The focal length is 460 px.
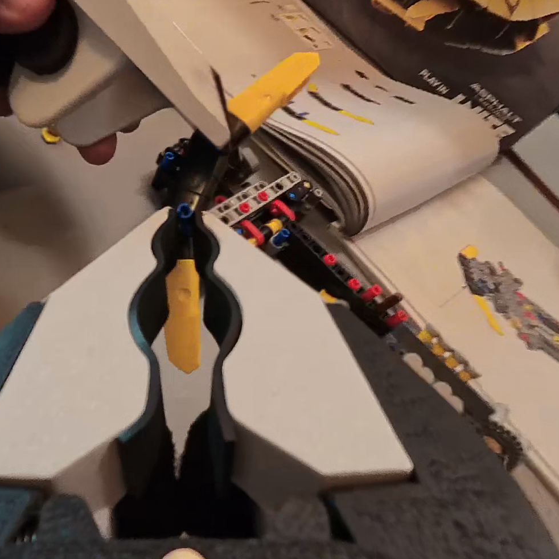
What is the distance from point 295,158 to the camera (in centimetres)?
30.3

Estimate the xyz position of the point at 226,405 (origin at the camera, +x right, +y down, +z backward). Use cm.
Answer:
(-1.0, 2.0, -7.4)

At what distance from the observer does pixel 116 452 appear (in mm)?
65

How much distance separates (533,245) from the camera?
0.397 meters

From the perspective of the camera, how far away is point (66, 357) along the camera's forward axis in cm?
7.7

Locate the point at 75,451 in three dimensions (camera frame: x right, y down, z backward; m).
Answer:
(-0.030, 0.025, -0.063)

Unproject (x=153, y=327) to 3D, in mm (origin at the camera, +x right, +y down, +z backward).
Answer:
(-30, 11, -102)

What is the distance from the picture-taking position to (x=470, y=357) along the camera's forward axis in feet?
0.958

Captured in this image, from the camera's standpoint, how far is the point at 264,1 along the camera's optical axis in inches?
17.08

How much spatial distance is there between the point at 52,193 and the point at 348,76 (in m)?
0.292

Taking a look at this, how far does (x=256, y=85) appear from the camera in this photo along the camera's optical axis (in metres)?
0.169

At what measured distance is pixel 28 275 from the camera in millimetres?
187

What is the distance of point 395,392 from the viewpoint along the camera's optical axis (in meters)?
0.082
